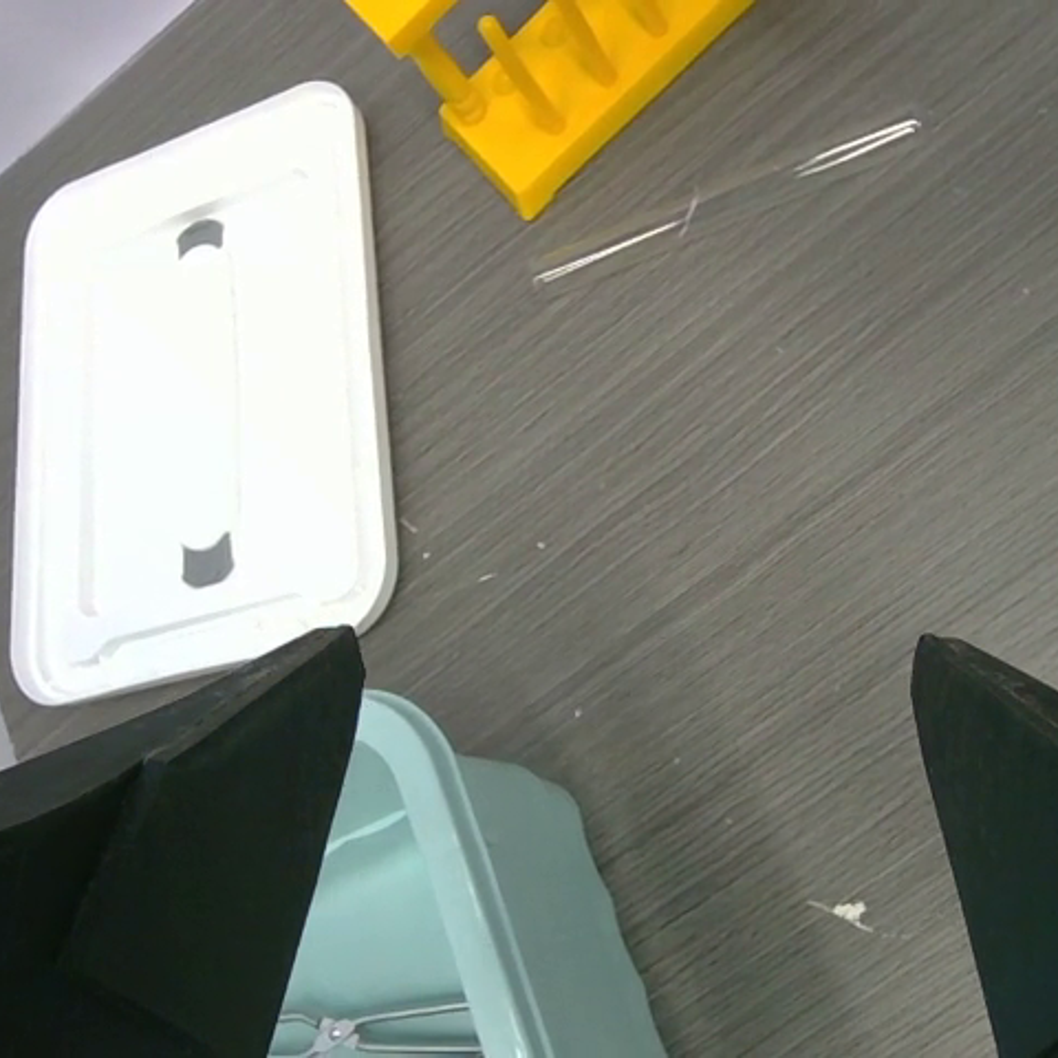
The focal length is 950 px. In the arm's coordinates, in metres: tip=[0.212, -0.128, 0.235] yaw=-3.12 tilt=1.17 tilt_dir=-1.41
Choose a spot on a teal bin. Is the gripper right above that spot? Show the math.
Teal bin: pixel (459, 913)
Going straight down, the gripper lands at: (828, 737)
Error right in the image ≈ -0.071 m
Error up in the image ≈ -0.048 m
Image right, in the arm's axes = (cos(yaw), sin(yaw)) = (cos(-3.12), sin(-3.12)) = (-1.000, -0.022)
Image up, in the arm's axes = (-sin(yaw), cos(yaw)) = (0.022, -1.000)
Move = error right × image right + error up × image up = -0.071 × (-1.000, -0.022) + (-0.048) × (0.022, -1.000) = (0.070, 0.050) m
Target = tip + move = (0.212, -0.128) + (0.070, 0.050) = (0.282, -0.078) m
Distance to move = √(0.070² + 0.050²) = 0.086 m
Lined up (within 0.02 m)? 0.086 ≥ 0.02, so no
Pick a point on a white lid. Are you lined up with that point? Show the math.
White lid: pixel (206, 523)
Going straight down, the gripper lands at: (828, 737)
Error right in the image ≈ -0.294 m
Error up in the image ≈ 0.108 m
Image right, in the arm's axes = (cos(yaw), sin(yaw)) = (cos(-3.12), sin(-3.12)) = (-1.000, -0.022)
Image up, in the arm's axes = (-sin(yaw), cos(yaw)) = (0.022, -1.000)
Move = error right × image right + error up × image up = -0.294 × (-1.000, -0.022) + 0.108 × (0.022, -1.000) = (0.296, -0.102) m
Target = tip + move = (0.212, -0.128) + (0.296, -0.102) = (0.508, -0.230) m
Distance to move = √(0.296² + (-0.102)²) = 0.313 m
Lined up (within 0.02 m)? 0.313 ≥ 0.02, so no
